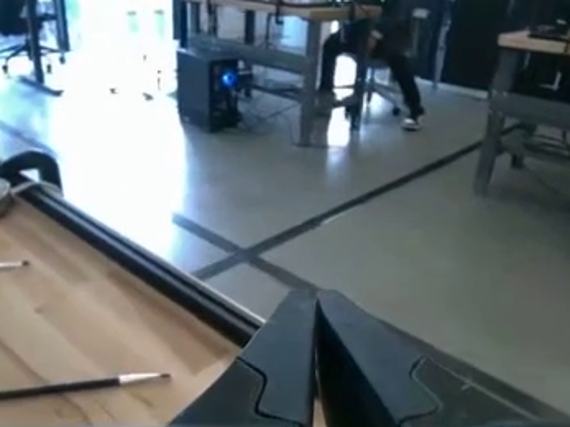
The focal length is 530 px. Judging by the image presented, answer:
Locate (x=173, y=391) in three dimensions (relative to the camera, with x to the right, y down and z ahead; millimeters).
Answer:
(-81, 130, 384)

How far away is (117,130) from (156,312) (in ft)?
10.752

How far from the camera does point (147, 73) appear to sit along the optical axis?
4699 mm

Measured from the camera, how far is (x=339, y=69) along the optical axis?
3867mm

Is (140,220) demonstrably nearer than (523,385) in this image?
No

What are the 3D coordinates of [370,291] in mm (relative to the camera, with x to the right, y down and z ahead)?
(320, 293, 2013)

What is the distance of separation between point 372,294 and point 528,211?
3.898ft

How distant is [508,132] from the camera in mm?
2960

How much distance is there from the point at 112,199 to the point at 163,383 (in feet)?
7.651

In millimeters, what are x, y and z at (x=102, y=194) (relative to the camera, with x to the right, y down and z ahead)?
(-909, -94, 2642)

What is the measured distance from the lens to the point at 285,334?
83 millimetres

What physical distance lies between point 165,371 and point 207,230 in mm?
1978

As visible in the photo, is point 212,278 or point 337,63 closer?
point 212,278

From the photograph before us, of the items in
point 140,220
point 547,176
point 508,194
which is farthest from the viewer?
point 547,176

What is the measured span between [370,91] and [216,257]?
2.327 metres

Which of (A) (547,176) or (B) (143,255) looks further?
(A) (547,176)

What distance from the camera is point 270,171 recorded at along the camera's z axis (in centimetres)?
300.9

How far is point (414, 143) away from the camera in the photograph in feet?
11.704

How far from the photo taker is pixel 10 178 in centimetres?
67.6

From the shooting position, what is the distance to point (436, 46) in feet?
15.302

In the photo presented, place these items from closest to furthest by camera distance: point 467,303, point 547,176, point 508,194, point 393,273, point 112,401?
point 112,401 → point 467,303 → point 393,273 → point 508,194 → point 547,176

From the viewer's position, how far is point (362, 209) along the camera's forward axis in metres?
2.633

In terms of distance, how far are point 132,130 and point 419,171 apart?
1.867m
